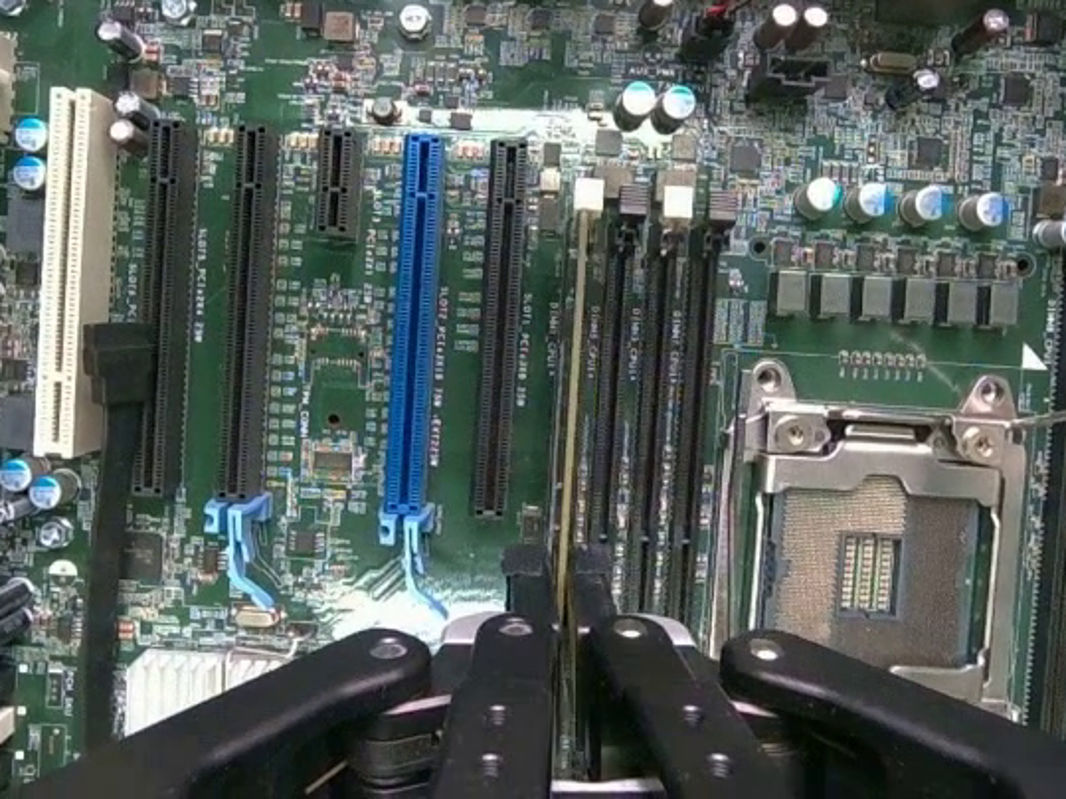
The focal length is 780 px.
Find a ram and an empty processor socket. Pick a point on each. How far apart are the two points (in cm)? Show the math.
Ram: at (572, 386), depth ~ 18.8 cm
Empty processor socket: at (871, 542), depth ~ 19.3 cm
Gap across the image ~ 8.5 cm
Depth gap = 19.3 - 18.8 = 0.5 cm
Straight-line distance = sqrt(gap across the image**2 + depth gap**2) = sqrt(8.5**2 + 0.5**2) = 8.5 cm
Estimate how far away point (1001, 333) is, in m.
0.194
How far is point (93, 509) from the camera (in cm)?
19.5
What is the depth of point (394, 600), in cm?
19.6
